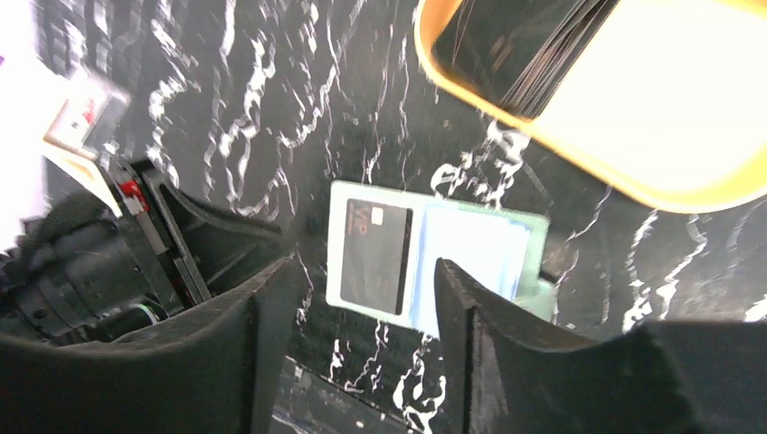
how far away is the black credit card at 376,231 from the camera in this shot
11.7 in

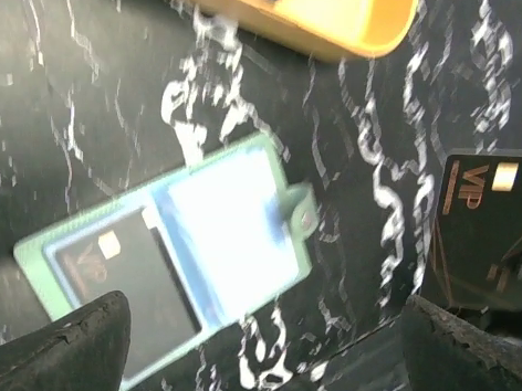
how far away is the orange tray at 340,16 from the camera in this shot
12.1 in

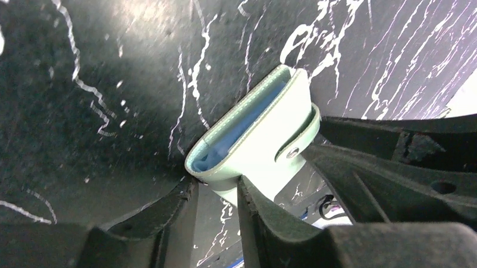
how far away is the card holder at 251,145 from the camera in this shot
5.3 in

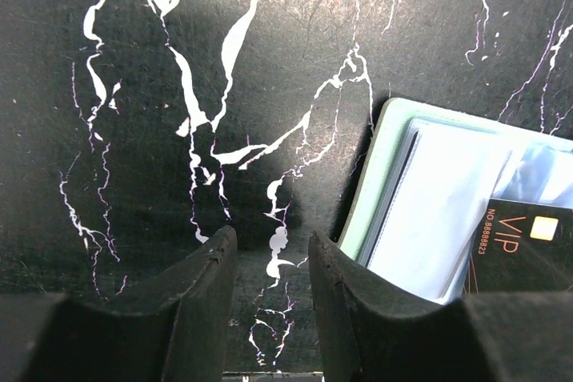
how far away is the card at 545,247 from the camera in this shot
6.3 in

